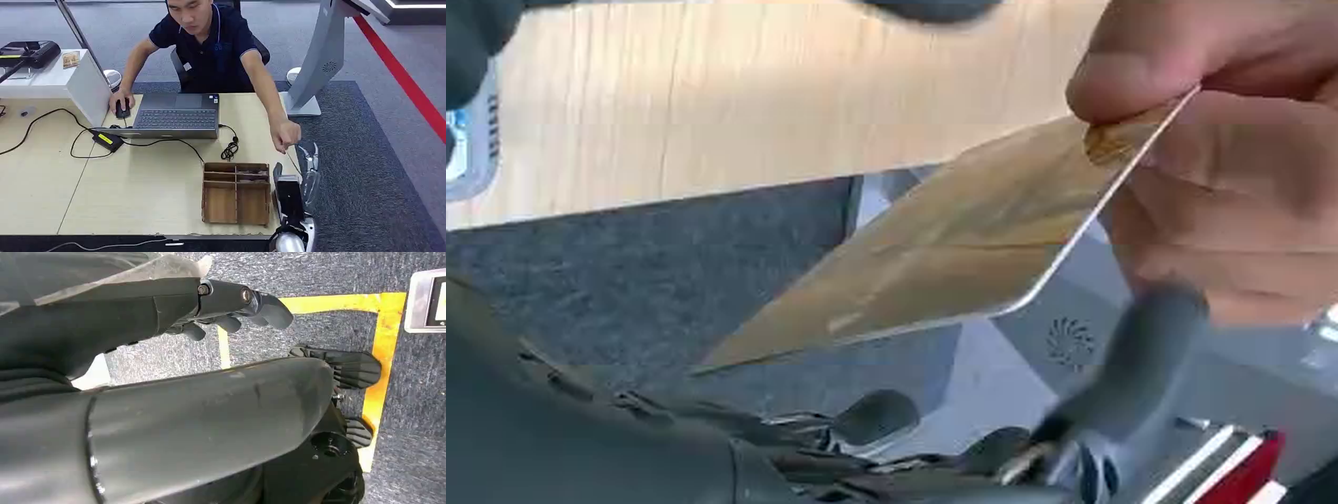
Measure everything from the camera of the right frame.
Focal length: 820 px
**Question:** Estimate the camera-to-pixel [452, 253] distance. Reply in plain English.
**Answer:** Pixel [452, 253] is at a depth of 1.123 metres.

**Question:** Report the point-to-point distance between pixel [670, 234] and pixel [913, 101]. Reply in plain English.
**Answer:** Pixel [670, 234] and pixel [913, 101] are 0.964 metres apart.

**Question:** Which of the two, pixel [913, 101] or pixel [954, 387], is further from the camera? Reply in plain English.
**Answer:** Seen from the camera, of pixel [913, 101] and pixel [954, 387] the further one is pixel [954, 387].

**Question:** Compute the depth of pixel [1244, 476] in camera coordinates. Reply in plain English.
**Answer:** The camera is separated from pixel [1244, 476] by 1.134 metres.

